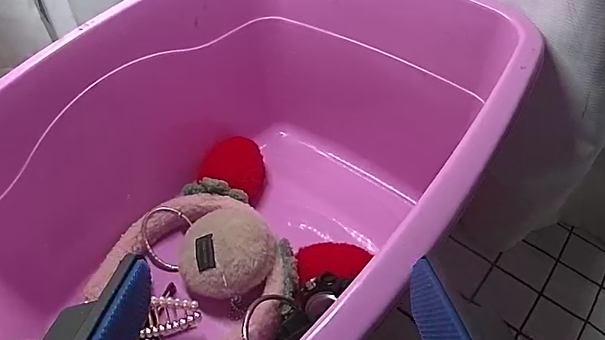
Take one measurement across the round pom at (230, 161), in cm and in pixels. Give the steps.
True size ≈ 5.6 cm
Edge pixels: (209, 151), (264, 178)
Size in pixels = √((264 - 209)² + (178 - 151)²) = 61 px
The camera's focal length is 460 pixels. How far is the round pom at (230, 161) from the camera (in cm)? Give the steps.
Depth = focal length × true size / size in pixels = 460 × 5.6 / 61 = 42.2 cm
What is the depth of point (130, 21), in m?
0.307
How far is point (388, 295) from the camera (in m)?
0.140
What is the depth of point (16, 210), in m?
0.287
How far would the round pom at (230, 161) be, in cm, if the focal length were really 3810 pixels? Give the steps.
Depth = focal length × true size / size in pixels = 3810 × 5.6 / 61 = 349.8 cm
